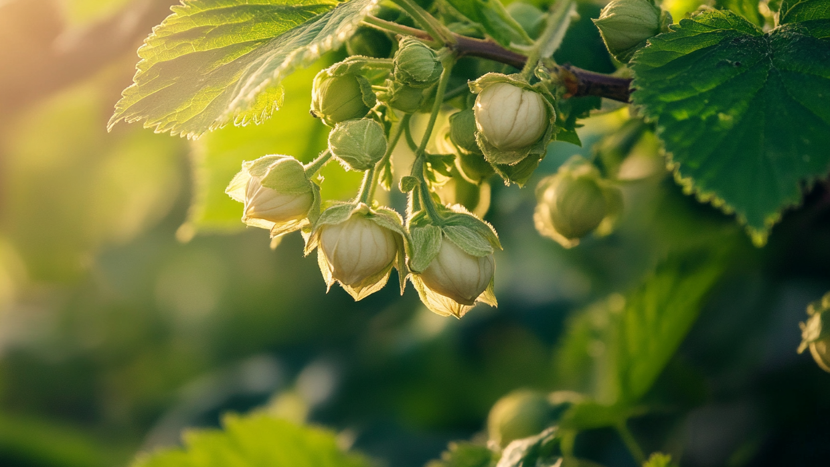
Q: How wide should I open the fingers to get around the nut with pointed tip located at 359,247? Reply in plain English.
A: Looks like 2.1 centimetres.
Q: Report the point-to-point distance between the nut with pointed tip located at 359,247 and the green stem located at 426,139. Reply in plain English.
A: 3.0 centimetres or so.
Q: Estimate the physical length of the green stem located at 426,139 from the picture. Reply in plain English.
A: It comes to about 3.8 centimetres.
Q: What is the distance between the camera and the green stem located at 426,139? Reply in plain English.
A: Maybe 22.0 centimetres.
